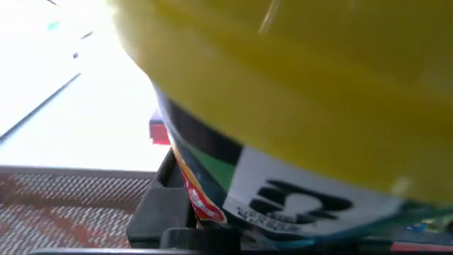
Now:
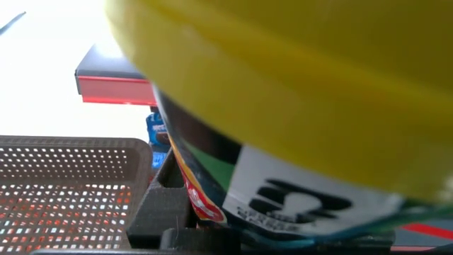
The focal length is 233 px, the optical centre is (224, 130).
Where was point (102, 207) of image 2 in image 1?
hidden
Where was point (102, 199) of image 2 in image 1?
hidden
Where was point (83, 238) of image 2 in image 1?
hidden
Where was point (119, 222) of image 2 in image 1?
hidden
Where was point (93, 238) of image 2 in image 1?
hidden
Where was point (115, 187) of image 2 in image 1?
hidden
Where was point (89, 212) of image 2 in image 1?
hidden
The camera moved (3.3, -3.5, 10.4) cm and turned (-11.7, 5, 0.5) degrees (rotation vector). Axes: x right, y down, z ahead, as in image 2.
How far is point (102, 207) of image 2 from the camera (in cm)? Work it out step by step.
Match in image 1: hidden, so can't triangulate
Depth ≈ 32.8 cm
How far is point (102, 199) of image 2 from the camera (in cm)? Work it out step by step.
Match in image 1: hidden, so can't triangulate
Depth ≈ 33.2 cm
